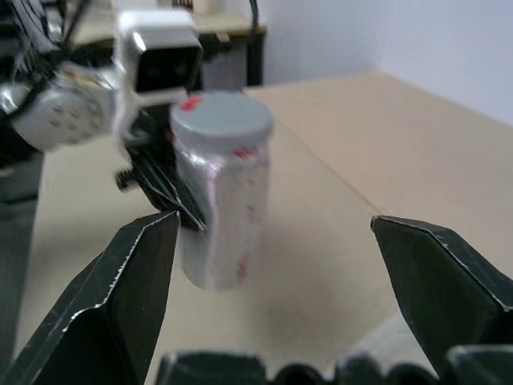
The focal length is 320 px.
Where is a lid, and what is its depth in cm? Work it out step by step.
Location: (218, 119)
Edge pixels: (171, 120), (272, 120)
Apparent size = 272 − 171 = 101 px
Actual size ≈ 5.3 cm
Distance = focal length × actual size / apparent size = 320 × 5.3 / 101 = 16.8 cm
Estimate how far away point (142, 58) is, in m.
0.175
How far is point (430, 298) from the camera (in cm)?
7.3
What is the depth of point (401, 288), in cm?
8.5
